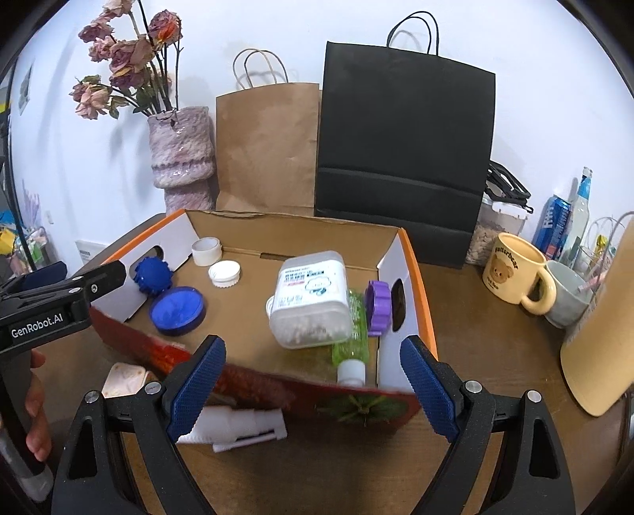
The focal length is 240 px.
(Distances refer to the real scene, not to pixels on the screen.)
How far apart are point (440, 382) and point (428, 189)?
0.990ft

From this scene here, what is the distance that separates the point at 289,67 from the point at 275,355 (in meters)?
0.458

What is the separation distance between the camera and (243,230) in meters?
0.338

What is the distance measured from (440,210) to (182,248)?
38.3cm

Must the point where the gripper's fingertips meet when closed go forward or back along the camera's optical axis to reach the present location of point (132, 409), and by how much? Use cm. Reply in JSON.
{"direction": "back", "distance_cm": 7.9}

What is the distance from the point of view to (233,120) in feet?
1.175

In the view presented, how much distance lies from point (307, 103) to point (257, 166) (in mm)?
135

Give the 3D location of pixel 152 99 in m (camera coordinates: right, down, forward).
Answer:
(-0.295, -0.310, 0.289)

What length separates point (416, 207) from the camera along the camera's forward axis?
0.321 meters

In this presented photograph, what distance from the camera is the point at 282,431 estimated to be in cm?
14.2

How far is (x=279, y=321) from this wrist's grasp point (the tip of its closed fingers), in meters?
0.061

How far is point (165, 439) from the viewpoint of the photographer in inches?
1.69

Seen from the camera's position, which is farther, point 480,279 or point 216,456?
point 480,279

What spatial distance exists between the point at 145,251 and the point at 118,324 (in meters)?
0.151

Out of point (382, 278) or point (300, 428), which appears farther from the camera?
point (382, 278)

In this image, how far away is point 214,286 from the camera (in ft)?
0.947

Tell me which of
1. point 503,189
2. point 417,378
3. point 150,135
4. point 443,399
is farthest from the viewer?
point 150,135

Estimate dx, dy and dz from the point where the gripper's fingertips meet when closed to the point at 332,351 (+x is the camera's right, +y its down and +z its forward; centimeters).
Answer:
(1.5, 3.2, 6.4)

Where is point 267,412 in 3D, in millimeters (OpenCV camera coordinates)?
(-32, 98, 144)

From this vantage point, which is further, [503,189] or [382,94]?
[503,189]

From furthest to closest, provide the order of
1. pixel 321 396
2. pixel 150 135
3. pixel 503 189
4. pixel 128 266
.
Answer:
1. pixel 150 135
2. pixel 503 189
3. pixel 128 266
4. pixel 321 396

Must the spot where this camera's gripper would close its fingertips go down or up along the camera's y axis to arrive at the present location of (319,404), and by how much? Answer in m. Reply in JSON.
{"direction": "down", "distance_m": 0.047}

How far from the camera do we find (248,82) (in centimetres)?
35.3

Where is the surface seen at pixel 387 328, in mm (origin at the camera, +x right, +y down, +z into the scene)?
(69, 55, 214)

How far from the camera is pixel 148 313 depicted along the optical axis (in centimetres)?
23.6

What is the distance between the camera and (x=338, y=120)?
284mm

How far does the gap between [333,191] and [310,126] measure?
0.389 ft
